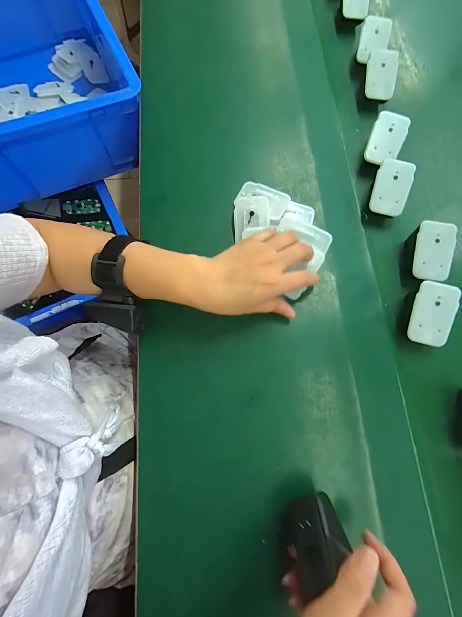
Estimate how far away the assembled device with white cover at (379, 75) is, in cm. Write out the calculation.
Opposite edges: (384, 49), (378, 100)
Actual size ≈ 7.6 cm
Size in pixels = sqrt((384 - 378)^2 + (100 - 49)^2) = 51 px
Focal length ≈ 270 px
Depth = focal length * actual size / size in pixels = 270 * 7.6 / 51 = 40.2 cm
